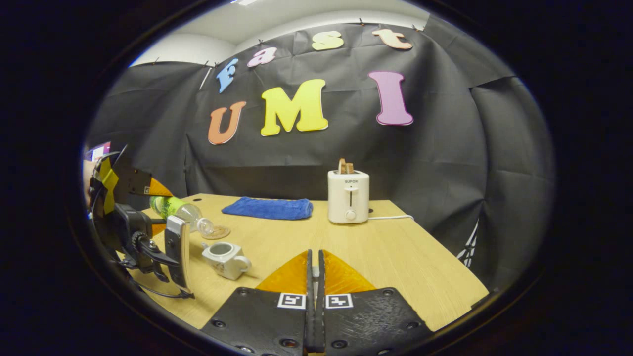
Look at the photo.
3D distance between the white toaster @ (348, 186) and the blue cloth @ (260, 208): 35.2 cm
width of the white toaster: 12.0 cm
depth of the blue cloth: 57.2 cm
